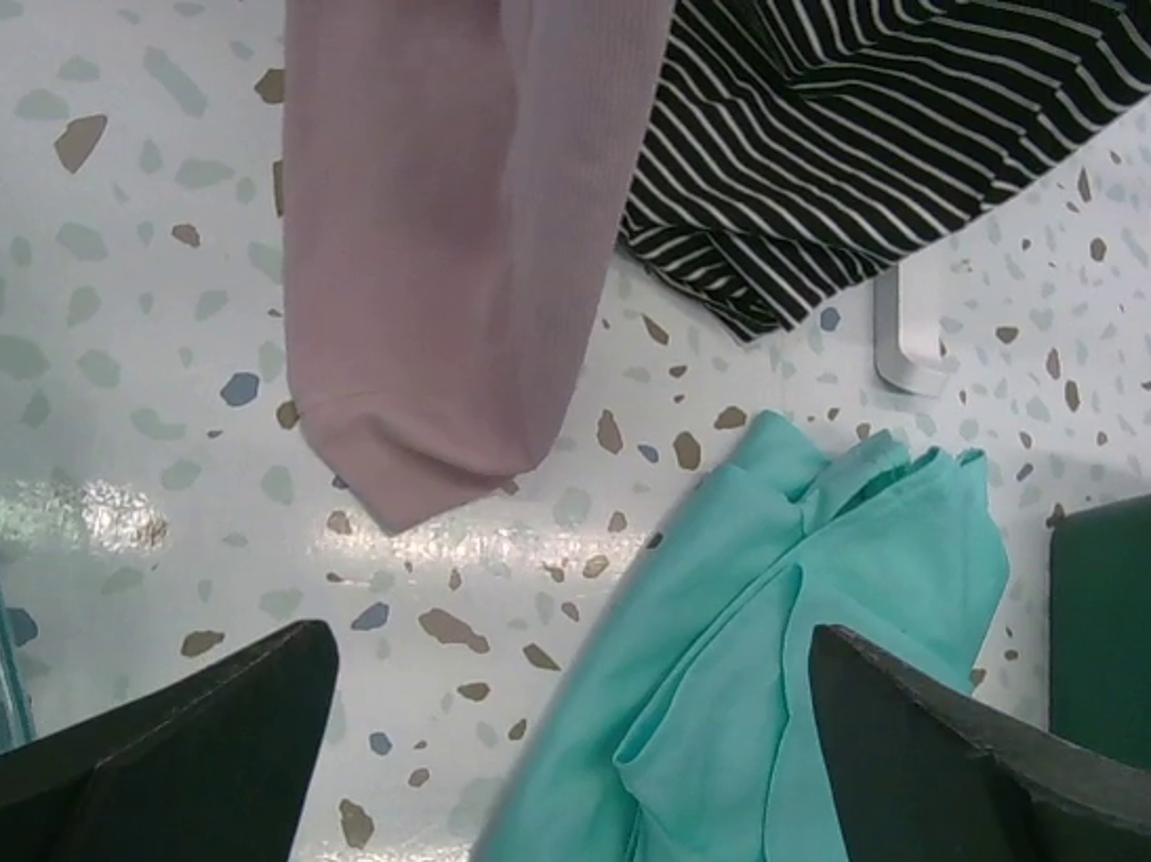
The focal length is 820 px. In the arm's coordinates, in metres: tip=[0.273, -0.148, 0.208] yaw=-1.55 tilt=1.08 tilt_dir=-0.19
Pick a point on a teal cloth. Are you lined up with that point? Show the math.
Teal cloth: at (665, 825)
Where the gripper would land if lowered vertically: (408, 664)
Offset right in the picture ≈ 0.100 m
Offset up in the picture ≈ -0.064 m
Picture right, in the arm's axes = (cos(yaw), sin(yaw)) = (cos(-1.55), sin(-1.55)) = (0.021, -1.000)
Picture up, in the arm's axes = (-sin(yaw), cos(yaw)) = (1.000, 0.021)
Move = offset right × picture right + offset up × picture up = 0.100 × (0.021, -1.000) + (-0.064) × (1.000, 0.021) = (-0.062, -0.101) m
New position = tip + move = (0.273, -0.148) + (-0.062, -0.101) = (0.211, -0.249) m
Distance to move = √((-0.062)² + (-0.101)²) = 0.119 m
Lined up (within 0.02 m)? 0.119 ≥ 0.02, so no
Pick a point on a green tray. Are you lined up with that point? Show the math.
Green tray: at (1122, 699)
Where the gripper would land if lowered vertically: (408, 664)
Offset right in the picture ≈ 0.348 m
Offset up in the picture ≈ -0.018 m
Picture right, in the arm's axes = (cos(yaw), sin(yaw)) = (cos(-1.55), sin(-1.55)) = (0.021, -1.000)
Picture up, in the arm's axes = (-sin(yaw), cos(yaw)) = (1.000, 0.021)
Move = offset right × picture right + offset up × picture up = 0.348 × (0.021, -1.000) + (-0.018) × (1.000, 0.021) = (-0.011, -0.348) m
New position = tip + move = (0.273, -0.148) + (-0.011, -0.348) = (0.262, -0.496) m
Distance to move = √((-0.011)² + (-0.348)²) = 0.348 m
Lined up (within 0.02 m)? 0.348 ≥ 0.02, so no
